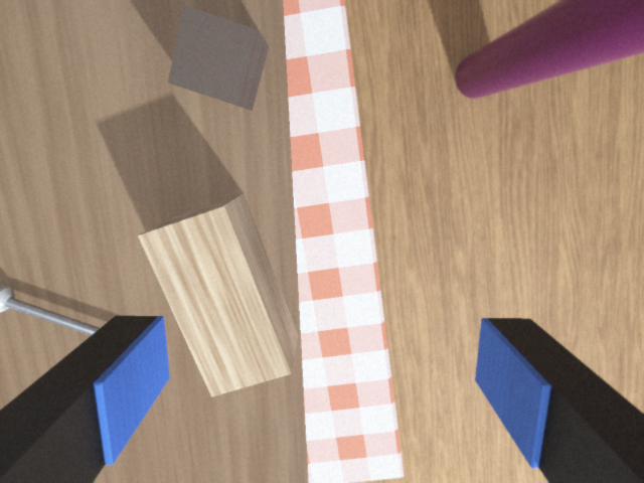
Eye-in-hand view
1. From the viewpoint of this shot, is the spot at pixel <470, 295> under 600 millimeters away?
no
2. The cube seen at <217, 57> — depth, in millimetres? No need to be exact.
It's 170 millimeters away.
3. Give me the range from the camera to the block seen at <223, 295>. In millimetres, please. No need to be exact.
Close to 187 millimeters.
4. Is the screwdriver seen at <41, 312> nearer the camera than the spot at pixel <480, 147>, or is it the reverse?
The screwdriver seen at <41, 312> is the nearer one.
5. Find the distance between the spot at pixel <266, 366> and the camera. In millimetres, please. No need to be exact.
The camera is 196 millimeters from the spot at pixel <266, 366>.
